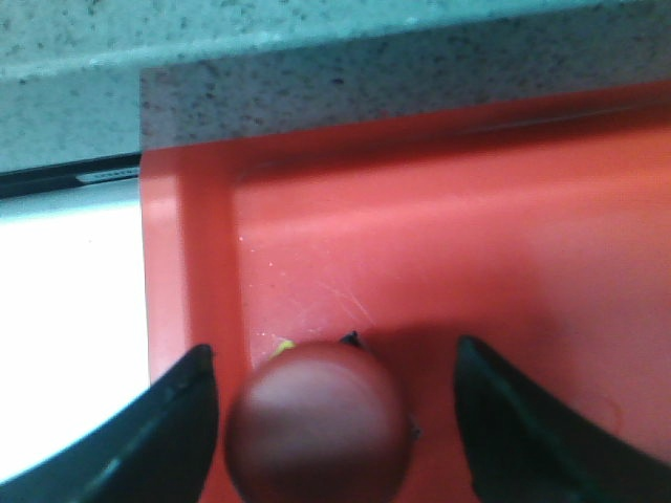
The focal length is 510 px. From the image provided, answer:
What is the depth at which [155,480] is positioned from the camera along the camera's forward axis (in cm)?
8.1

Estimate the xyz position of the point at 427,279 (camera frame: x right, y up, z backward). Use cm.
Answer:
(3.4, -1.4, -18.3)

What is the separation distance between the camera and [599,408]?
16.9 centimetres

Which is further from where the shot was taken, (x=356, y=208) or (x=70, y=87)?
(x=356, y=208)

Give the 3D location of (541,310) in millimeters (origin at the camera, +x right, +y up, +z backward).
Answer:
(72, -24, -178)

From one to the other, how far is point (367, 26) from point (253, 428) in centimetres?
8.2

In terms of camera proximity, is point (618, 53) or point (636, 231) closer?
point (618, 53)

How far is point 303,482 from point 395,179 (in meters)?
0.122

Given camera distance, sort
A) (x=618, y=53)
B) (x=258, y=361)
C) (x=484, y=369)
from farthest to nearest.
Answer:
(x=258, y=361) > (x=618, y=53) > (x=484, y=369)

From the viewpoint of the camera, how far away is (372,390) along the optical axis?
0.100m

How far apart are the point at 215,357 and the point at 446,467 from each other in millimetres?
82

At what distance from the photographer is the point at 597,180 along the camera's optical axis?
0.188m

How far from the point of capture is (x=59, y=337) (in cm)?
18.8

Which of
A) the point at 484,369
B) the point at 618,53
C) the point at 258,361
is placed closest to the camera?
the point at 484,369

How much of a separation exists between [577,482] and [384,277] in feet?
0.399

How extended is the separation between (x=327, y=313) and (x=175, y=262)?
55mm

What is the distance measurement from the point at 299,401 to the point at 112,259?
12.4 cm

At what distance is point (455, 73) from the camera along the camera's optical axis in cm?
12.3

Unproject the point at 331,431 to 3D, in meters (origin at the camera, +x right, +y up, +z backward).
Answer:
(0.000, -0.036, -0.097)

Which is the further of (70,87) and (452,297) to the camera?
(452,297)

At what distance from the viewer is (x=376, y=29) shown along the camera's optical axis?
0.342 ft

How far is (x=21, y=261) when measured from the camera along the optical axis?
0.641ft

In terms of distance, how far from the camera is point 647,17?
0.110m
